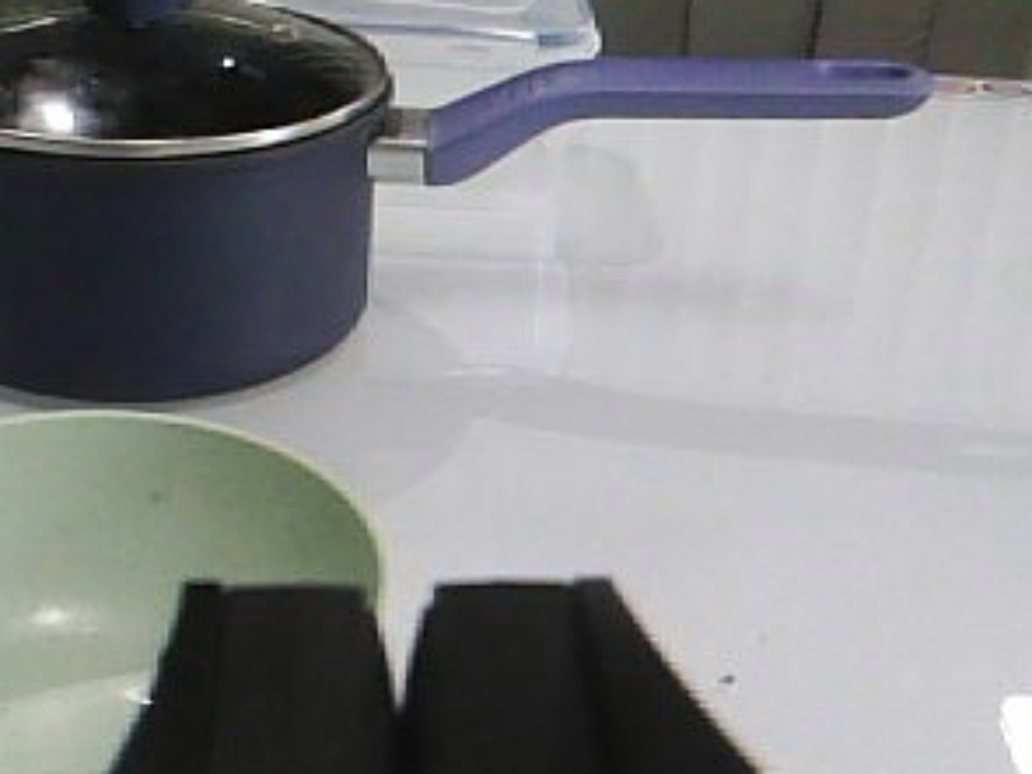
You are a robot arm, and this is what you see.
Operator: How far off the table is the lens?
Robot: 265 millimetres
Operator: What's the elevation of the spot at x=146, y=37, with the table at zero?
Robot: 97 millimetres
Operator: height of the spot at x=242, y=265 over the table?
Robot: 47 millimetres
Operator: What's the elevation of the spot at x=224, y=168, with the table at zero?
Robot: 81 millimetres
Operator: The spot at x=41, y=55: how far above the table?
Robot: 89 millimetres
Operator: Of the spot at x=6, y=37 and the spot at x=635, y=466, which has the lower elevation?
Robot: the spot at x=635, y=466
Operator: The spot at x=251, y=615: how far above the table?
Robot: 200 millimetres
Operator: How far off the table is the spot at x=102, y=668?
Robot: 0 millimetres
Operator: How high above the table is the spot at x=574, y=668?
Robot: 200 millimetres
